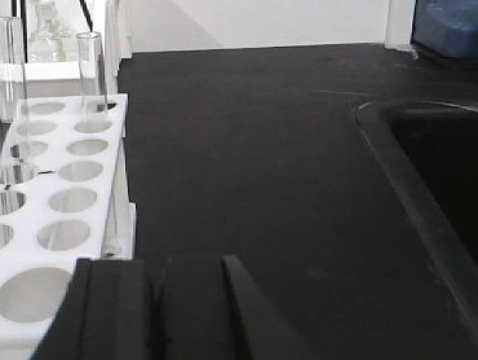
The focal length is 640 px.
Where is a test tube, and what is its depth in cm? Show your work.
Position in the image: (12, 118)
Edges: (2, 17), (17, 183)
Apparent size = √((17 − 2)² + (183 − 17)²) = 167 px
Actual size ≈ 8.2 cm
Depth = focal length × actual size / apparent size = 640 × 8.2 / 167 = 31.4 cm
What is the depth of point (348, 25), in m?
0.791
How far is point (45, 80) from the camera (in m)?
0.593
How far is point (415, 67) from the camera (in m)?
0.703
